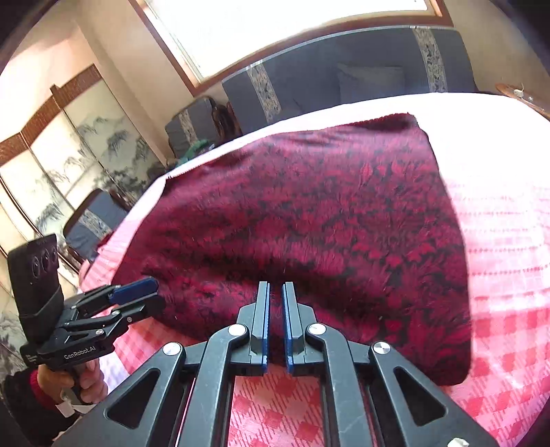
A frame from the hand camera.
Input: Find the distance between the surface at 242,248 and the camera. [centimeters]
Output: 17.0 centimeters
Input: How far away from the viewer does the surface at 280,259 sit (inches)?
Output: 5.7 inches
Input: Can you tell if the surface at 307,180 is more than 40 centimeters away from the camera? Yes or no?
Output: no
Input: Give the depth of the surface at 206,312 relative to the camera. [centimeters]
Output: 15.7 centimeters
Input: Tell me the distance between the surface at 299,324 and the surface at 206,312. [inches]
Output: 4.1 inches
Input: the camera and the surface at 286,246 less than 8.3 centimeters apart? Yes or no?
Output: no
